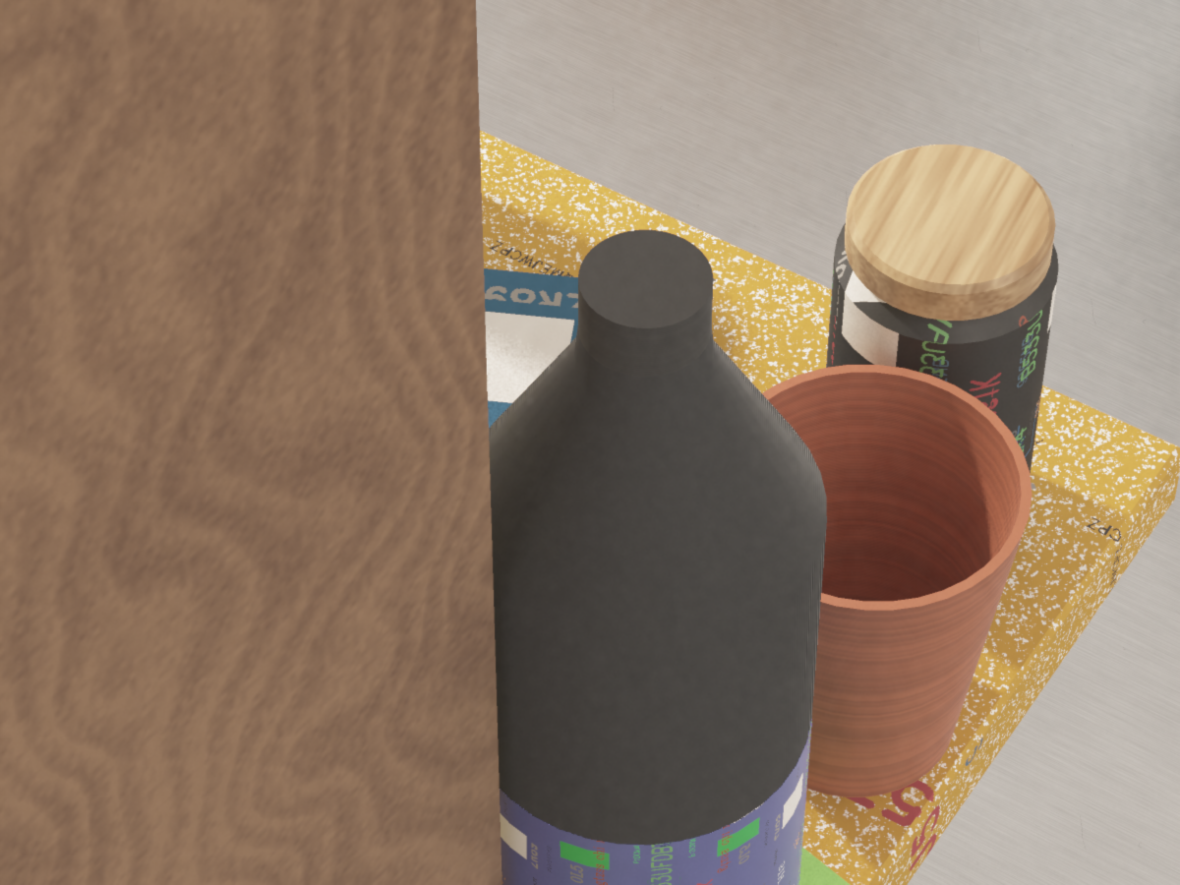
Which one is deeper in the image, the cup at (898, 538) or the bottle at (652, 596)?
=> The cup is deeper.
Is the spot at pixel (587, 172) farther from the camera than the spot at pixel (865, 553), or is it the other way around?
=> The spot at pixel (587, 172), by depth.
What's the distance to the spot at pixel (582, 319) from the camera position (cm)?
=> Its depth is about 83.6 centimeters.
